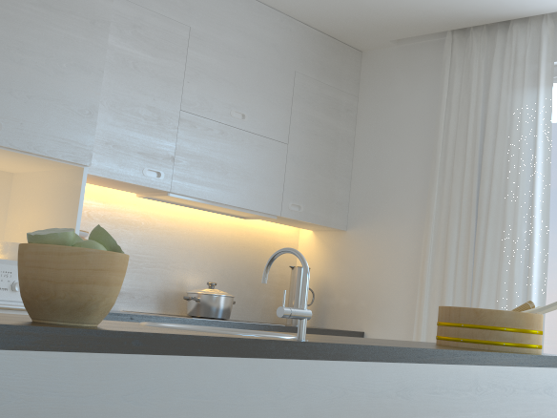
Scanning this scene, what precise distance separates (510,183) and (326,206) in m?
1.16

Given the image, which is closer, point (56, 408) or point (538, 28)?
point (56, 408)

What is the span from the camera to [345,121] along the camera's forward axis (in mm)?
5205

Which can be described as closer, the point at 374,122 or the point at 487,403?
the point at 487,403

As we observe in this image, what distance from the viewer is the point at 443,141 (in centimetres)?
475

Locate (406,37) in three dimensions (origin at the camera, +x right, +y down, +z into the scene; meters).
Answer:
(0.77, -1.02, 4.98)

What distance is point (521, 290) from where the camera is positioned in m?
4.28

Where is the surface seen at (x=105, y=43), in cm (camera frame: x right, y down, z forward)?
(-74, -72, 368)

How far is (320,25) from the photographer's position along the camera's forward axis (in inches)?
194

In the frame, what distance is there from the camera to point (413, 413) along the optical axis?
219 centimetres

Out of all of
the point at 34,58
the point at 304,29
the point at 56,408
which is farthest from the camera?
the point at 304,29

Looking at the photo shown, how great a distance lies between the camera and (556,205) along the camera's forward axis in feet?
14.3

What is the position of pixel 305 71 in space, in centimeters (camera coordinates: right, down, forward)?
(16, -81, 494)

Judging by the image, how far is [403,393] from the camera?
7.10ft

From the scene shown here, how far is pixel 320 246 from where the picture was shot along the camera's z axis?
532 cm

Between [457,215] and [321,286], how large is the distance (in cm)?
108

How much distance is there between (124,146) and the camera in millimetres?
3992

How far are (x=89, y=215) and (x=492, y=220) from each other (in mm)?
2082

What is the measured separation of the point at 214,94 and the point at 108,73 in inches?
25.8

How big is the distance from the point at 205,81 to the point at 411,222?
146cm

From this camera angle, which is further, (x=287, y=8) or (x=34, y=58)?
(x=287, y=8)

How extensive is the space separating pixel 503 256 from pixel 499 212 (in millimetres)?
240

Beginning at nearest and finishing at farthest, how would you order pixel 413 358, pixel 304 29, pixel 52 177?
1. pixel 413 358
2. pixel 52 177
3. pixel 304 29
